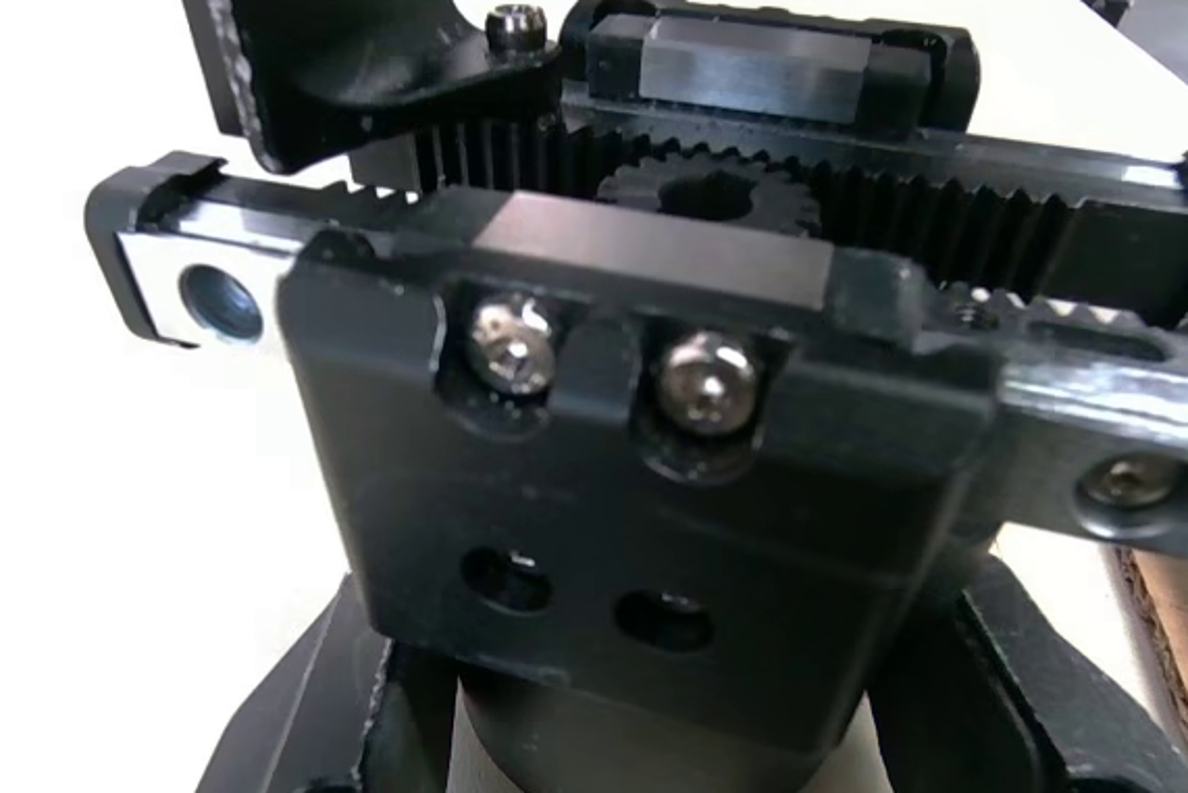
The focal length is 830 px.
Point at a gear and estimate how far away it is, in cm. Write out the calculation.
Location: (687, 186)
Opposite edges: (616, 170), (817, 204)
Size in pixels = sqrt((817 - 616)^2 + (204 - 170)^2) = 204 px
True size: about 1.4 cm
Depth = focal length * true size / size in pixels = 830 * 1.4 / 204 = 5.7 cm
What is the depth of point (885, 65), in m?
0.060
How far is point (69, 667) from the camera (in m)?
0.098
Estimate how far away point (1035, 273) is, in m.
0.063
